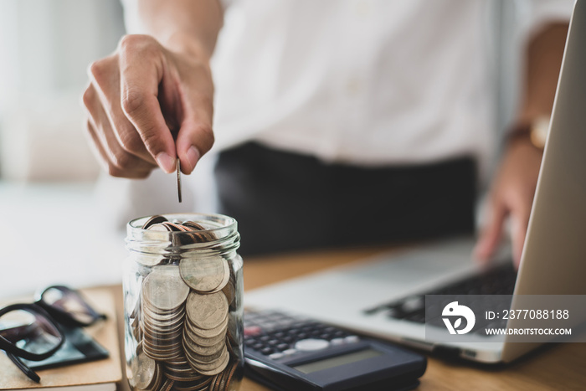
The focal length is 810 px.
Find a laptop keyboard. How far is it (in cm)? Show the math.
Location: (458, 287)
Endpoints: (367, 314), (515, 277)
Span in the image = √((515 − 367)² + (314 − 277)²) = 153 px
Real span ≈ 14.6 cm
Depth = focal length × real span ÷ span in the image = 810 × 14.6 ÷ 153 = 77.3 cm
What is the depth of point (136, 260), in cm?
59.7
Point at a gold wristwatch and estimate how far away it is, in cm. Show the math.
Location: (532, 131)
Endpoints: (508, 136), (548, 129)
Span in the image = √((548 − 508)² + (136 − 129)²) = 41 px
Real span ≈ 5.0 cm
Depth = focal length × real span ÷ span in the image = 810 × 5.0 ÷ 41 = 98.8 cm
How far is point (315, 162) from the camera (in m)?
1.046
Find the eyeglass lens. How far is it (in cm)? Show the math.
Location: (69, 303)
Endpoints: (44, 290), (94, 318)
Span in the image = √((94 − 44)² + (318 − 290)²) = 57 px
Real span ≈ 5.1 cm
Depth = focal length × real span ÷ span in the image = 810 × 5.1 ÷ 57 = 72.5 cm
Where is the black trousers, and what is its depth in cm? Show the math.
Location: (341, 200)
Endpoints: (220, 198), (474, 205)
Span in the image = √((474 − 220)² + (205 − 198)²) = 254 px
Real span ≈ 33.4 cm
Depth = focal length × real span ÷ span in the image = 810 × 33.4 ÷ 254 = 106.5 cm
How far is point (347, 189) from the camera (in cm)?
106.6
